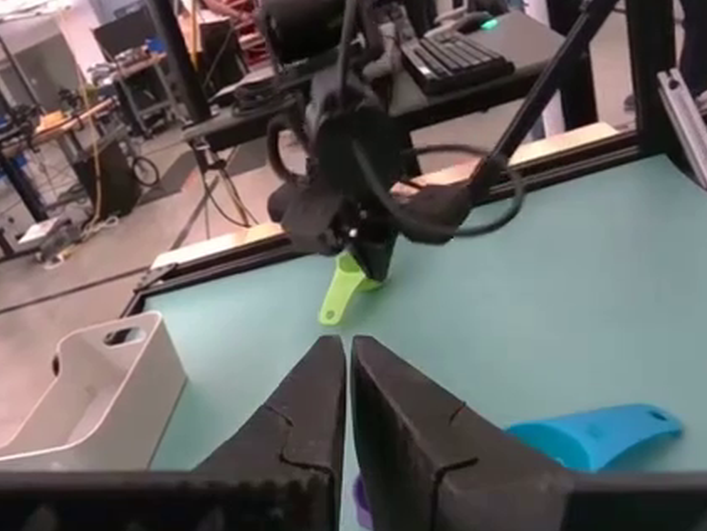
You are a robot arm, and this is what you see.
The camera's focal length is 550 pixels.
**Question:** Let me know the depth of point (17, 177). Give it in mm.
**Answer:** Approximately 4495 mm

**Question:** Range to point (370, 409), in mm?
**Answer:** Approximately 85 mm

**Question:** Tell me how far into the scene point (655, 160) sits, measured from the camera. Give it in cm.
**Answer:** Approximately 69.7 cm

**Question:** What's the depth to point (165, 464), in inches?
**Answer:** Approximately 19.3 in

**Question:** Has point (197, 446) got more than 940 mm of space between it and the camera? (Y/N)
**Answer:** N

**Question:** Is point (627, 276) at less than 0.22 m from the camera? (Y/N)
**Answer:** N

